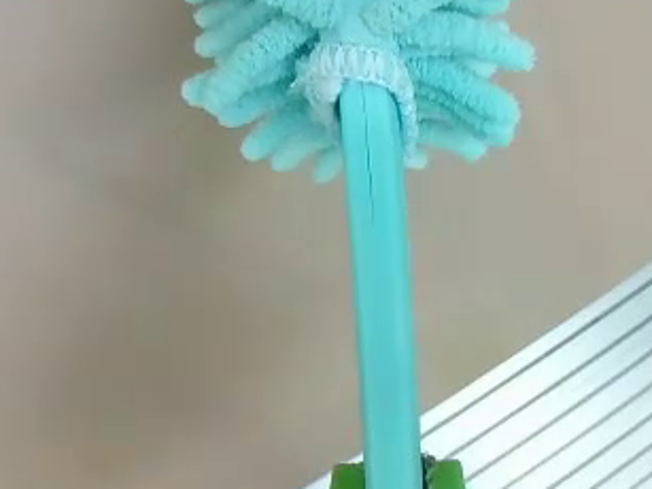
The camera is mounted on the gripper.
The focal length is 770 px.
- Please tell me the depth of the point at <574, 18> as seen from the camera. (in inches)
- 15 in
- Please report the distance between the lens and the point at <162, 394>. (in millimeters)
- 375 mm
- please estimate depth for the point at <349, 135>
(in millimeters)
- 128 mm
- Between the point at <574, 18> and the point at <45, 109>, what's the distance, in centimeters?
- 27 cm
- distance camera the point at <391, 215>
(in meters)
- 0.13 m
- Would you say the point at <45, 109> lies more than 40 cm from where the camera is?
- no
